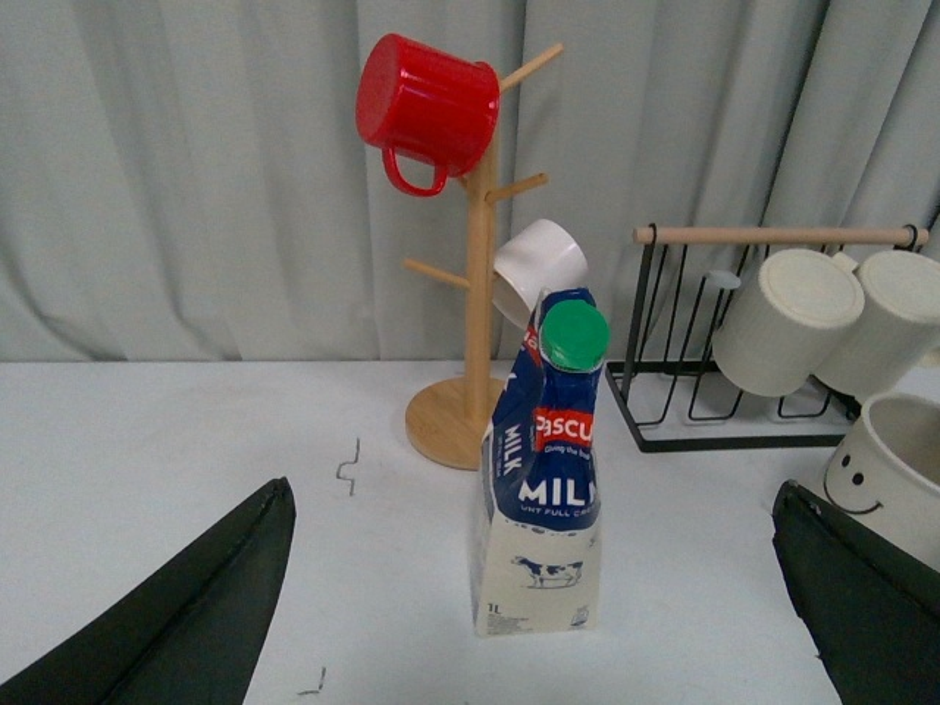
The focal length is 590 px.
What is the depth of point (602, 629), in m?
0.362
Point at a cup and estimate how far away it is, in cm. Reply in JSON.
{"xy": [426, 102], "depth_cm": 34.5}
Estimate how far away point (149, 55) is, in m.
0.439
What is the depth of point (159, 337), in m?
0.593
